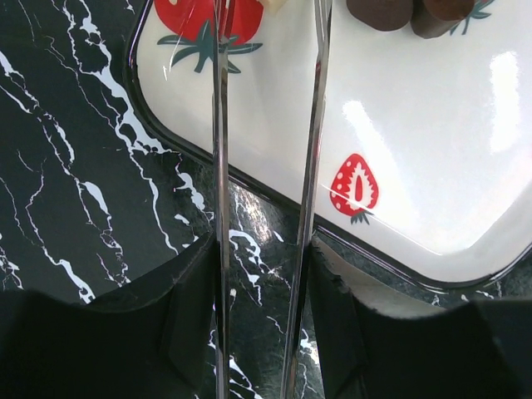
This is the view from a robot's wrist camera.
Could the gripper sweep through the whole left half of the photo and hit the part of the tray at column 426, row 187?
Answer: no
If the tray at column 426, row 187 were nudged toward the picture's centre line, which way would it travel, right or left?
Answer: left
